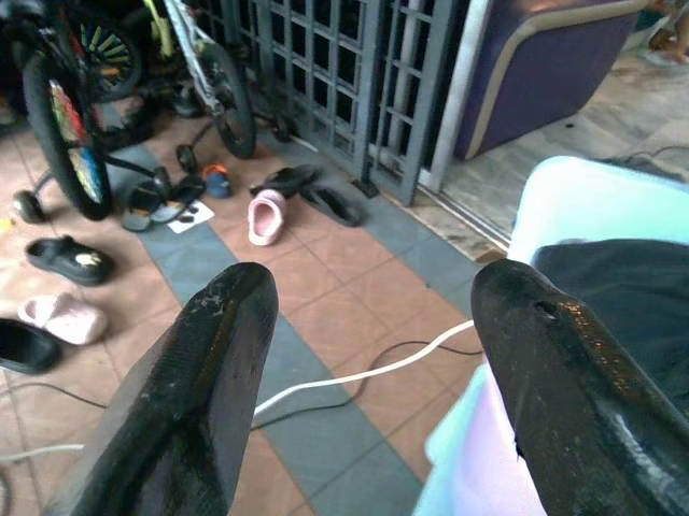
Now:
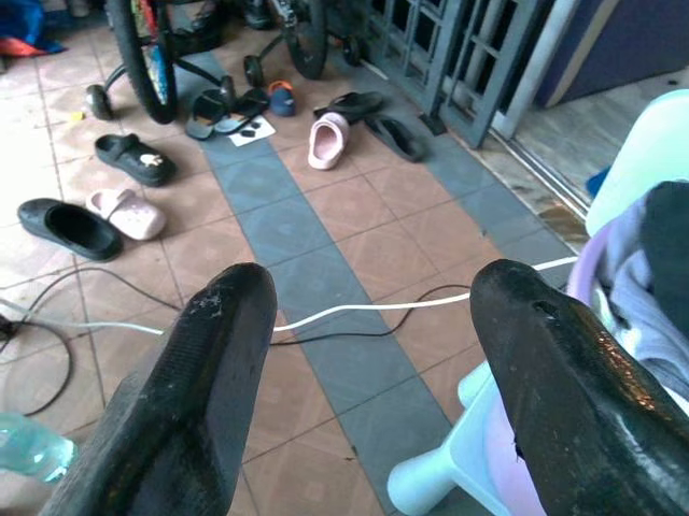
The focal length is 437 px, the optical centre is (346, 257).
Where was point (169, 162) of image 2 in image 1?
[107, 258]
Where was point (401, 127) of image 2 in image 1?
[335, 195]
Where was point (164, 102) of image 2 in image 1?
[97, 199]
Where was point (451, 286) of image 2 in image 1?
[405, 343]
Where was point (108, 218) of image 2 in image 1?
[44, 327]
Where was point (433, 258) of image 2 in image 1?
[383, 318]
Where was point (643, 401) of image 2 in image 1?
on the gripper
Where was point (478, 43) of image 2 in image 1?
[394, 113]
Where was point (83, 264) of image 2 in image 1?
[17, 381]
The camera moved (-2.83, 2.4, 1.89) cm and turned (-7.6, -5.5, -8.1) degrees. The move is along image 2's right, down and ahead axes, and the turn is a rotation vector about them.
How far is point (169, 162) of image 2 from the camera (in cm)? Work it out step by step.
Match in image 1: (107, 258)
Lens distortion: small
Corrected for the turn = (107, 258) rotated by (7.6, 5.5, 8.1) degrees = (162, 171)
Parallax in y = 171 − 162 = 9 px, too small to triangulate
Estimated depth ≈ 110.2 cm
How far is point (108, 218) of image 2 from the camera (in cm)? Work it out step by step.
Match in image 1: (44, 327)
Lens distortion: small
Corrected for the turn = (44, 327) rotated by (7.6, 5.5, 8.1) degrees = (101, 229)
Parallax in y = 229 − 218 = 11 px
Pixels from centre = 229 − 257 = -28 px
Depth = (focal length × move down − pixels from centre × move ahead) ÷ parallax = (437 × 2.4 − (-28) × 1.89) ÷ 11 = (1048.8 − (-52.92)) ÷ 11 = 1101.72 ÷ 11 = 100.2 cm
